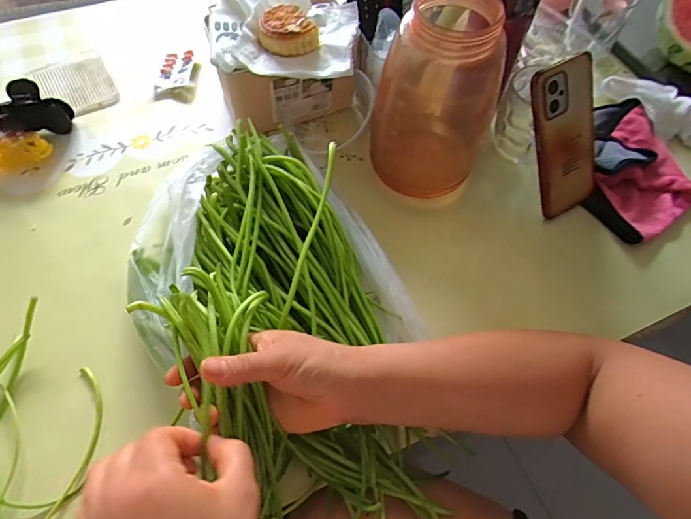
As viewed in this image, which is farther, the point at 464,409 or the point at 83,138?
the point at 83,138

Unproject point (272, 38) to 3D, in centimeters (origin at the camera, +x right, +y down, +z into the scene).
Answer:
(-7.8, -23.7, 47.3)

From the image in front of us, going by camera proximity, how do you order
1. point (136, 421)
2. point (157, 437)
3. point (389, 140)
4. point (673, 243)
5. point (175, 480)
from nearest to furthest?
point (175, 480), point (157, 437), point (136, 421), point (389, 140), point (673, 243)

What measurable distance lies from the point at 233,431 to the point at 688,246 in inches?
21.46

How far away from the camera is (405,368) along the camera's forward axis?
332 millimetres

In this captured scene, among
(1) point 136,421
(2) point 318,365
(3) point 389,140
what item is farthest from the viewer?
(3) point 389,140

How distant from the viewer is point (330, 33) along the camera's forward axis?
0.508m

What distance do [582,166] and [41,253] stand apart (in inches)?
23.50

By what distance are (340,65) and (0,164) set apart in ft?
1.342

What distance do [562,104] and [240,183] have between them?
33.4cm

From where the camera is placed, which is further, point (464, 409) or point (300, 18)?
point (300, 18)

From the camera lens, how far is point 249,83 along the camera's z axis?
0.502 meters

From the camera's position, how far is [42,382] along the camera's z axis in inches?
15.71

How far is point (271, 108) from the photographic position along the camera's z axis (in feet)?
1.725

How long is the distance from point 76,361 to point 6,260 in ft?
0.499

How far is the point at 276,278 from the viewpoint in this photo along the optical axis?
42.9 centimetres

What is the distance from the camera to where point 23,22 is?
66.6 cm

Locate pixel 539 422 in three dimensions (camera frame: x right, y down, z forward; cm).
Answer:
(15.3, 12.8, 34.6)

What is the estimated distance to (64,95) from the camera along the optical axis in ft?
1.915

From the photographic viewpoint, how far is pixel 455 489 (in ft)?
1.329

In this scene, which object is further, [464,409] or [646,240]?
[646,240]

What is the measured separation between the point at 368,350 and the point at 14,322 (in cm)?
35.2

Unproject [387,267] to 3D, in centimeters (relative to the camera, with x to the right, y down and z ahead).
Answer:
(4.2, 0.8, 44.1)
